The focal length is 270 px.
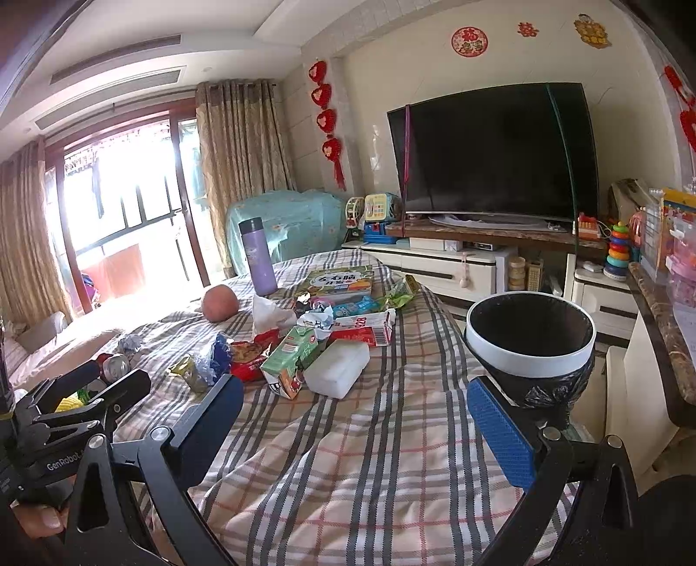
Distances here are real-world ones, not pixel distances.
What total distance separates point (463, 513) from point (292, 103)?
10.222 ft

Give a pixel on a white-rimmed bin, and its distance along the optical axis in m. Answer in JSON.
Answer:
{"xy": [531, 344], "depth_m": 0.388}

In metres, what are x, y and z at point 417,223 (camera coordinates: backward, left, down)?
(-1.576, -0.394, -0.469)

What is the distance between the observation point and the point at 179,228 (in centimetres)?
303.9

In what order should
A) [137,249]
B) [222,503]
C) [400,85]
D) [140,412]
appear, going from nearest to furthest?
[222,503] → [140,412] → [400,85] → [137,249]

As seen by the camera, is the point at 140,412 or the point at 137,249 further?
the point at 137,249

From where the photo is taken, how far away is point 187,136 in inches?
76.80

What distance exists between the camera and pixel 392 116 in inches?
54.57

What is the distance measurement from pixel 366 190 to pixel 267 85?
1.71 m

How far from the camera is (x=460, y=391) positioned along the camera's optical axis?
0.26 meters

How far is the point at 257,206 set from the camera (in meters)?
2.13

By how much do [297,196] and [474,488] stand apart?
242.5cm

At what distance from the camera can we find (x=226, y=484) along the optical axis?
0.563 ft

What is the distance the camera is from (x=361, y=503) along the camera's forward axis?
16.2 centimetres

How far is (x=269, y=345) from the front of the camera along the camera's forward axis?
1.150 ft

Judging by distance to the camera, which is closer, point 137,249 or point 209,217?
point 209,217

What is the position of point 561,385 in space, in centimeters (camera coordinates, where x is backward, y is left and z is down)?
(-23.2, -24.4, 10.1)

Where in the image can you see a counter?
[666,331]

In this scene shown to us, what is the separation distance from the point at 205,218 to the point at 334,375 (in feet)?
8.49
